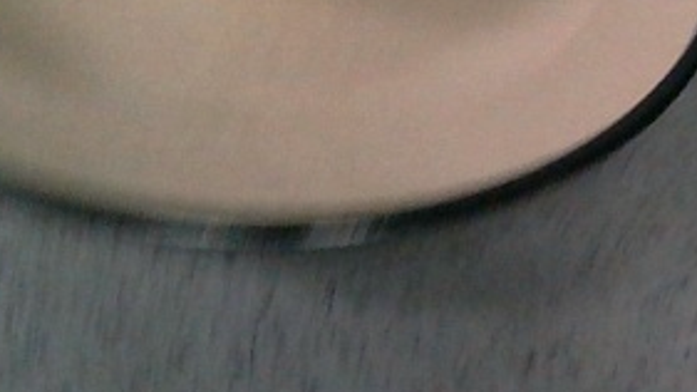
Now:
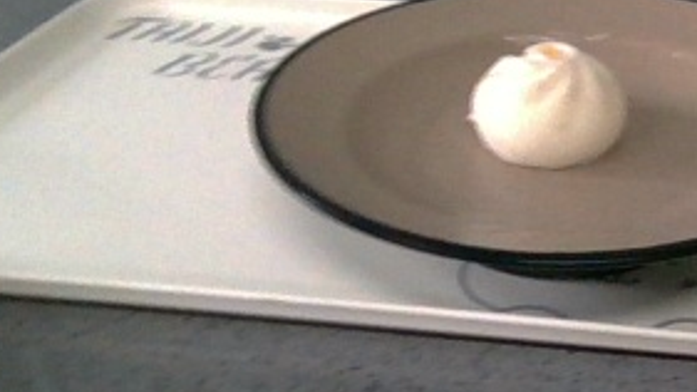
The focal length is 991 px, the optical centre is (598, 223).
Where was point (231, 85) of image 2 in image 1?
out of view
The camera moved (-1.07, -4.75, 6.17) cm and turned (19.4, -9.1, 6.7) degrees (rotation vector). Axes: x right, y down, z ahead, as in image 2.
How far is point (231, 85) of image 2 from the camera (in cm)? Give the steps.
Match in image 1: out of view, so can't triangulate
Depth: about 49.7 cm
